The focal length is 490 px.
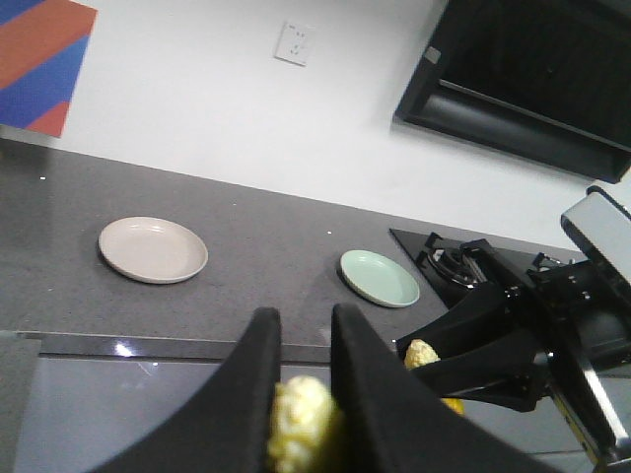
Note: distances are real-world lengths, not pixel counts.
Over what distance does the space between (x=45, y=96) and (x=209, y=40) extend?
393 mm

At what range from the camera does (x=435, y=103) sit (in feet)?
4.190

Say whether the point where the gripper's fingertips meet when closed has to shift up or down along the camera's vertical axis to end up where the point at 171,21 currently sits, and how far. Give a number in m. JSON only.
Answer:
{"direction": "up", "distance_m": 0.462}

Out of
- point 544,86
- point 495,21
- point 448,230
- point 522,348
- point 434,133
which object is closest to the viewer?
point 522,348

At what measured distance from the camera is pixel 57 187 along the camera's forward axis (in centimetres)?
101.0

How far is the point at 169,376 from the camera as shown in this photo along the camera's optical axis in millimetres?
708

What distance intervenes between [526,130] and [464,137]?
0.549 ft

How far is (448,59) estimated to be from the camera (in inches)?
46.19

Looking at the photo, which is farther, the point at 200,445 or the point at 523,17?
the point at 523,17

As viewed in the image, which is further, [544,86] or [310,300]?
[544,86]

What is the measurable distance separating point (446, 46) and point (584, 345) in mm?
1022

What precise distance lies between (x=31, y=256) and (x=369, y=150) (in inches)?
35.99

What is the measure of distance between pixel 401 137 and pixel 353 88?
0.691 ft

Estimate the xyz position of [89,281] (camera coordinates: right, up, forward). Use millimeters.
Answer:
(-356, -110, 805)

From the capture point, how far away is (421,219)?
1583 mm

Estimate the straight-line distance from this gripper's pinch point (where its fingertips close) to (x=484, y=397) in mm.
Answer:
215

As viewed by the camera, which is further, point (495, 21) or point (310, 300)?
point (495, 21)

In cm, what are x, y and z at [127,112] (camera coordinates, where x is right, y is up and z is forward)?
(-43.0, 24.8, 118.3)

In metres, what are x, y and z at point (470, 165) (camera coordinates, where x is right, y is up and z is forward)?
(0.519, 0.155, 1.517)

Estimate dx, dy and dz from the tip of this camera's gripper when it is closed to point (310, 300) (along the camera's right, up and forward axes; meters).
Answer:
(0.011, -0.143, 0.859)

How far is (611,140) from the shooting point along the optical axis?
1.372 metres

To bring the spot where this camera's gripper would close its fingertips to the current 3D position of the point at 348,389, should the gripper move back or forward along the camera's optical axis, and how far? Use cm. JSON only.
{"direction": "back", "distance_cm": 3.2}

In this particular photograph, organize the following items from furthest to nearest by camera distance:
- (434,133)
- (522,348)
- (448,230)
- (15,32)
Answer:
1. (448,230)
2. (434,133)
3. (15,32)
4. (522,348)

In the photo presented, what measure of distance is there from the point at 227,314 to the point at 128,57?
67.0cm

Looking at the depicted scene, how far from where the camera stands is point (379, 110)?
53.25 inches

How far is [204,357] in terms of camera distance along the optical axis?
2.517 feet

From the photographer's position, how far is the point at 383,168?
144.6 centimetres
